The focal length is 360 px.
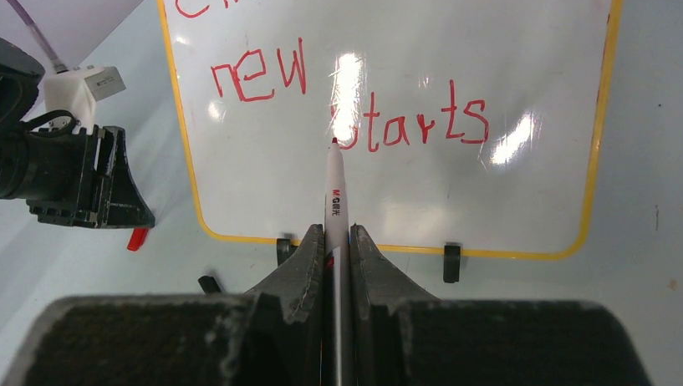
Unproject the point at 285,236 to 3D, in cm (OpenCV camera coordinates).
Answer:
(-5.4, 4.1, 34.7)

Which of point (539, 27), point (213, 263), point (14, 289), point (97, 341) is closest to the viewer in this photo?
point (97, 341)

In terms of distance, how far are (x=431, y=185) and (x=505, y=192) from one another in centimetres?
5.7

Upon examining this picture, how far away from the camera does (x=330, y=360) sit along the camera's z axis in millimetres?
95

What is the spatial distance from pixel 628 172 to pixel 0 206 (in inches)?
30.05

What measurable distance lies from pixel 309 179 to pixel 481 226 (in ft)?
0.495

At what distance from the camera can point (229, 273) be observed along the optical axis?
1.212 ft

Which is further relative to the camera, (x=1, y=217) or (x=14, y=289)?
(x=1, y=217)

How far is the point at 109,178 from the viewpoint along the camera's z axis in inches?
13.44

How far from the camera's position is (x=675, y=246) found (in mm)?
295

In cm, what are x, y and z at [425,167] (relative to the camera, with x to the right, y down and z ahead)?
(6.8, -2.1, 29.2)

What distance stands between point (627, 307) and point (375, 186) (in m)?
0.220

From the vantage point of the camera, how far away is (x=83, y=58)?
2.272 ft

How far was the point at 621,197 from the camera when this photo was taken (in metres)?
0.324

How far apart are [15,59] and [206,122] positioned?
135 mm

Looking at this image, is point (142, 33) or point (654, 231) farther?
point (142, 33)

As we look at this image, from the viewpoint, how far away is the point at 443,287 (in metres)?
0.319

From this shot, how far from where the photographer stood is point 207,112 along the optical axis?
0.328 meters

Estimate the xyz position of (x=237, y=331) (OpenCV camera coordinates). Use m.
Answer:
(-0.010, 0.013, 0.034)

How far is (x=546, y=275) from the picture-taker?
1.001 ft

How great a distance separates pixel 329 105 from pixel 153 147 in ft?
1.029

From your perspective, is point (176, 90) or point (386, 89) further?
point (176, 90)

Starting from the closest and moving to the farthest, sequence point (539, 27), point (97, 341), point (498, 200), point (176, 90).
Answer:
point (97, 341) → point (539, 27) → point (498, 200) → point (176, 90)
